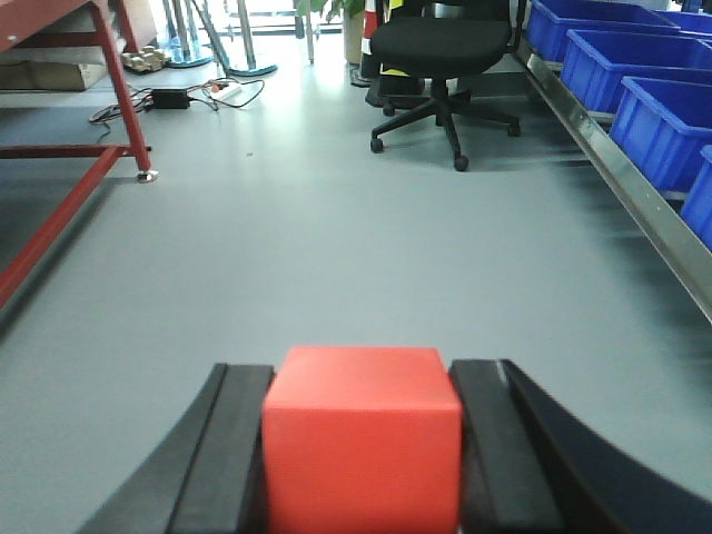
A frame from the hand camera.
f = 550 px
depth of the surface at (x=90, y=134):
260 cm
the surface at (x=105, y=309) depth (from camera):
156 cm
distance from camera to the surface at (x=662, y=43):
182 cm
real distance the surface at (x=280, y=97) to the surface at (x=213, y=272):
140 cm
the surface at (x=213, y=272) depth estimate:
168 cm
the surface at (x=269, y=288) vs the surface at (x=280, y=97) nearer:
the surface at (x=269, y=288)
sensor-to-surface at (x=269, y=159) distance:
226 cm
